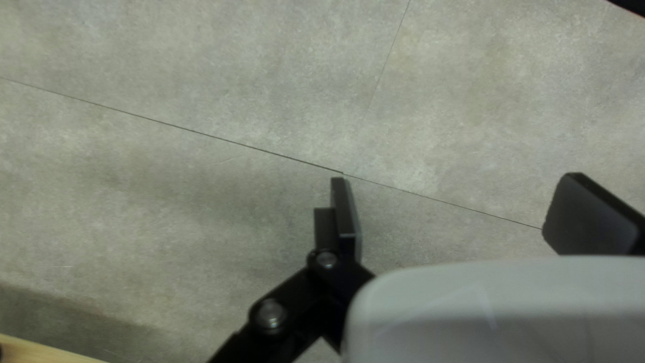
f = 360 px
<question>What's the camera depth reading for point <599, 126> in centimeters? Tell me briefly.</question>
<answer>27.5 cm.</answer>
<question>Does point <422, 281> sit beyond the 10 cm mark from the camera?</question>
<answer>No</answer>
<question>Depth to point <94, 116>, please. (in centimeters) Tell me briefly.</question>
<answer>24.8 cm, roughly.</answer>
<question>How far from point <551, 207> is point <78, 315> in centimeters? Tell me briefly.</question>
<answer>Somewhere around 37.7 cm.</answer>
<question>From this vantage point, how far off is point <370, 19> in centimeters? Tell me briefly.</question>
<answer>Maybe 23.1 cm.</answer>
<question>At what distance from the camera does point <551, 207> appear in centimeters? Tell me briefly.</question>
<answer>Somewhere near 15.3 cm.</answer>
